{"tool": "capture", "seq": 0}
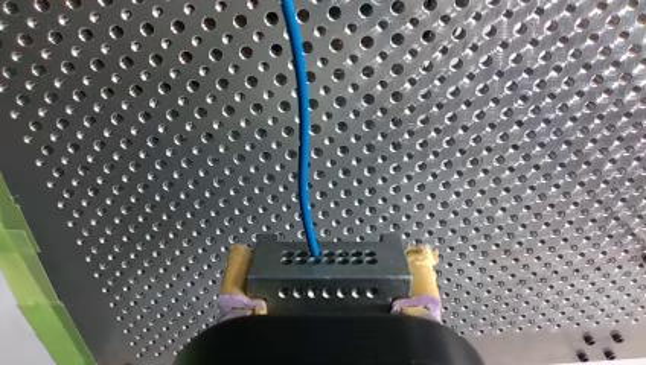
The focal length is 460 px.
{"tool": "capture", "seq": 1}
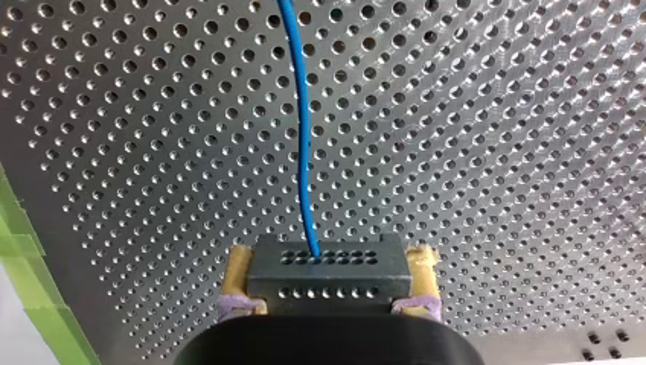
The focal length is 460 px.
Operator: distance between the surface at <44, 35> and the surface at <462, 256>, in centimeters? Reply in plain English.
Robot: Measured point to point, the surface at <44, 35> and the surface at <462, 256> are 36.6 cm apart.
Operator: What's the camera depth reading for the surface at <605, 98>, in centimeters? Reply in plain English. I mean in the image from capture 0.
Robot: The range from the camera to the surface at <605, 98> is 33.0 cm.
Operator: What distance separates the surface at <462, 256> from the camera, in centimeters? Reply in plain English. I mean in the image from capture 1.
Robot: Seen from the camera, the surface at <462, 256> lies at a depth of 42.0 cm.
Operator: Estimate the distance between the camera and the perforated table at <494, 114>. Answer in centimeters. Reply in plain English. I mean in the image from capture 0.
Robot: The perforated table at <494, 114> is at a depth of 33.5 cm.
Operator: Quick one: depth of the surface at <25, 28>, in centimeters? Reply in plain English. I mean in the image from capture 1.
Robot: From where the picture was taken, the surface at <25, 28> is about 29.3 cm away.
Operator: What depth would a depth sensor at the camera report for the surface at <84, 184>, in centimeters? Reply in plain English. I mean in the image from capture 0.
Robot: The distance between the lens and the surface at <84, 184> is 36.2 cm.
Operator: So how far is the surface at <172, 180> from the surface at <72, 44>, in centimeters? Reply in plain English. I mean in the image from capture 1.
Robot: From the surface at <172, 180> to the surface at <72, 44> it is 11.5 cm.
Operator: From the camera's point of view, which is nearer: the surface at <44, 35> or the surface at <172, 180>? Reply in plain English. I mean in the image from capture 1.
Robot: Of the surface at <44, 35> and the surface at <172, 180>, the camera is closer to the surface at <44, 35>.
